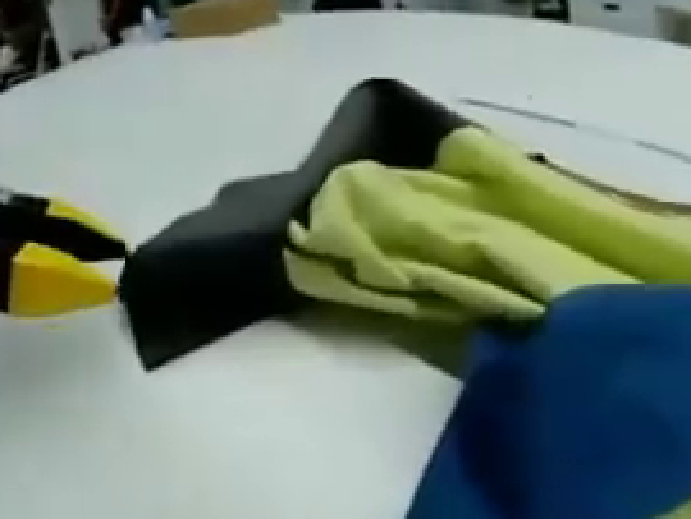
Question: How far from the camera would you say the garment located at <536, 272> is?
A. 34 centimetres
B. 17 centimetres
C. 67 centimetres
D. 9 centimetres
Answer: B.

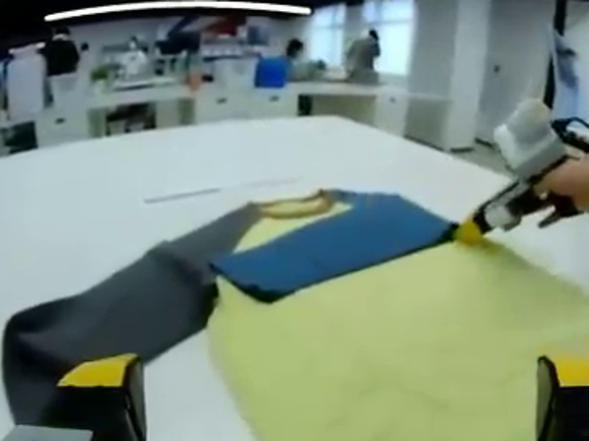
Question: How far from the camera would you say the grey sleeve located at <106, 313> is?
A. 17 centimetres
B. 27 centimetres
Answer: B.

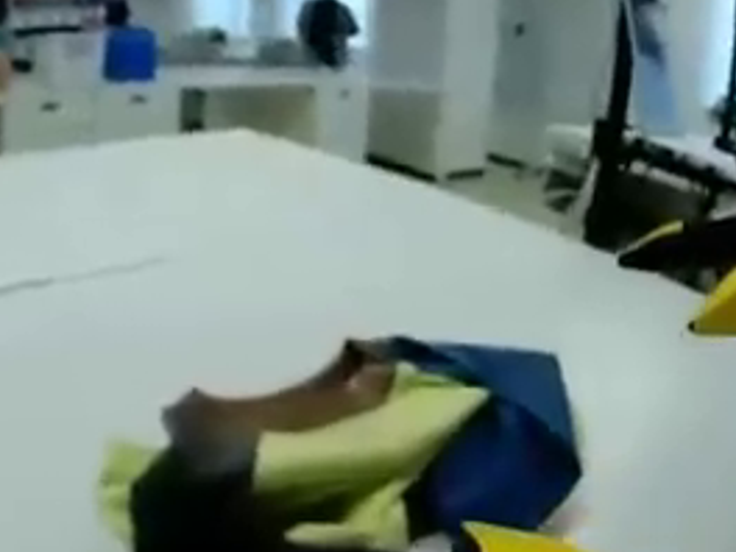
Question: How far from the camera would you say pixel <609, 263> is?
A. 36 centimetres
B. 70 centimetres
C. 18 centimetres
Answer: B.

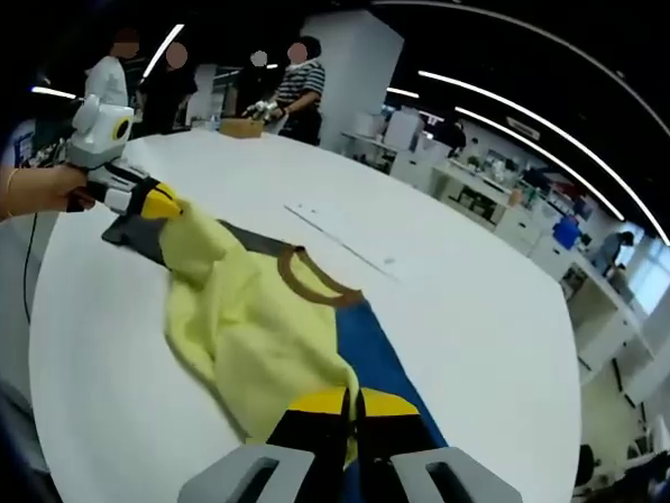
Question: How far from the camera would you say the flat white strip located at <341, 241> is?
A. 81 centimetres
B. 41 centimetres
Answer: B.

